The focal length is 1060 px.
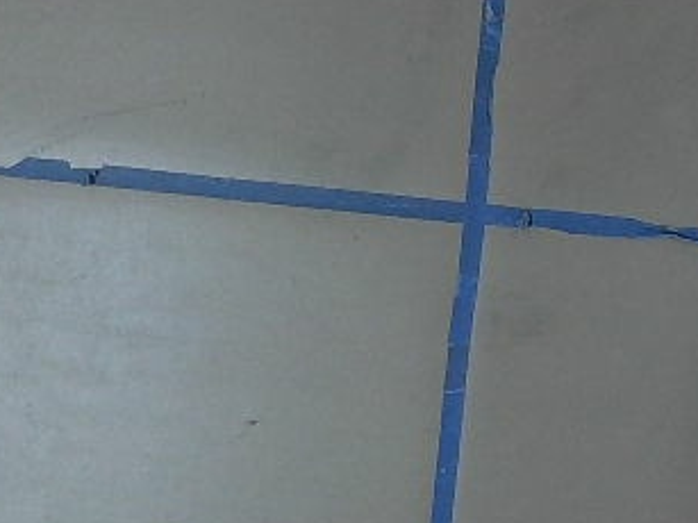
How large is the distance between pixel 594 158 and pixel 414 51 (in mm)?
96

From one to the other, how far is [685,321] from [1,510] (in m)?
0.336

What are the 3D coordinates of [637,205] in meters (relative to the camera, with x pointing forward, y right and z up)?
(0.477, 0.133, 0.025)

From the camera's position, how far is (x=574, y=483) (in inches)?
19.67

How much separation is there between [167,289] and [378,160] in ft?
0.382

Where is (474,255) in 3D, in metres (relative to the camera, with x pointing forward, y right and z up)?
(0.489, 0.058, 0.003)

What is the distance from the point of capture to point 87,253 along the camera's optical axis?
0.509 m

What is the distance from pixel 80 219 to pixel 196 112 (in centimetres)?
7.4

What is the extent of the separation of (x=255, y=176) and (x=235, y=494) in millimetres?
151

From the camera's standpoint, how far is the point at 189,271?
1.657 ft

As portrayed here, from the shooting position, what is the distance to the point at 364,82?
1.584 ft

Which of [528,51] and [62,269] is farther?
[62,269]

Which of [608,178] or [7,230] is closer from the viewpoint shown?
[608,178]

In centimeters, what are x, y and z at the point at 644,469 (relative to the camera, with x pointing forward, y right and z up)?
(49.5, 13.8, -9.7)

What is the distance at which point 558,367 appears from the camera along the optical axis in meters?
0.492

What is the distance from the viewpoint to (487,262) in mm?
489

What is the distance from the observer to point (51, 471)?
20.74 inches

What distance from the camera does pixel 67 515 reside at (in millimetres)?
529

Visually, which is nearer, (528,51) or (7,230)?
(528,51)

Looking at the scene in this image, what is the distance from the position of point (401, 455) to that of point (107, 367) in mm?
144

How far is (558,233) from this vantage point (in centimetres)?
48.3
